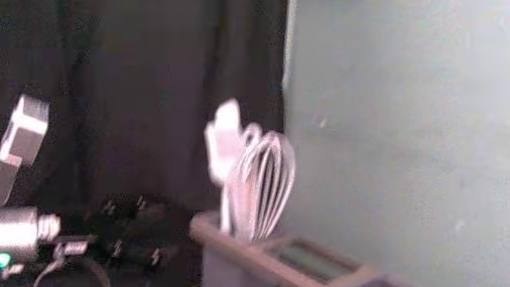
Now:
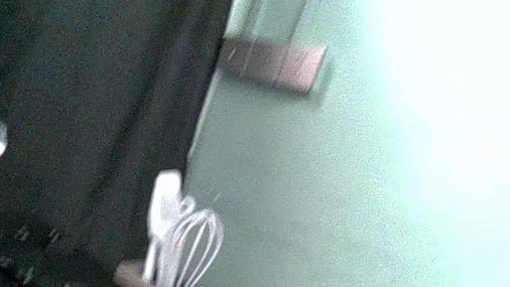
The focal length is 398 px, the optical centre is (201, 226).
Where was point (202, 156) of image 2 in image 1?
[298, 84]
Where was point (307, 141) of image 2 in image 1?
[422, 25]
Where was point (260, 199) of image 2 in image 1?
[374, 115]
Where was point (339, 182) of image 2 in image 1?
[475, 64]
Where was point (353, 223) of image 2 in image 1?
[506, 110]
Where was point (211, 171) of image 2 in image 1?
[311, 100]
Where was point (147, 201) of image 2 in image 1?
hidden
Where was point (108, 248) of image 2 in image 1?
hidden
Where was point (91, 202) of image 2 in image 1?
[193, 166]
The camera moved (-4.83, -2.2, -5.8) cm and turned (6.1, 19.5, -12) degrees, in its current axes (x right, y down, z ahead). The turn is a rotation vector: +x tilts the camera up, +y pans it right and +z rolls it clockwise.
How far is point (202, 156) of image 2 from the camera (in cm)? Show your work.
Match in image 1: (298, 84)
Lens distortion: small
Corrected for the turn = (298, 84) rotated by (-6.1, -19.5, 12) degrees = (182, 142)
Shift in x = 182 - 202 = -20 px
Pixels from centre = 182 - 201 = -19 px
Depth = (focal length * move right - pixels from centre * move ahead) / shift = (398 * (-4.83) - (-19) * (-5.8)) / (-20) = (-1922.34 - 110.2) / (-20) = -2032.54 / (-20) = 101.6 cm
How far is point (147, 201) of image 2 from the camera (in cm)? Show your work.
Match in image 1: hidden, so can't triangulate
Depth by eye ~ 104.0 cm
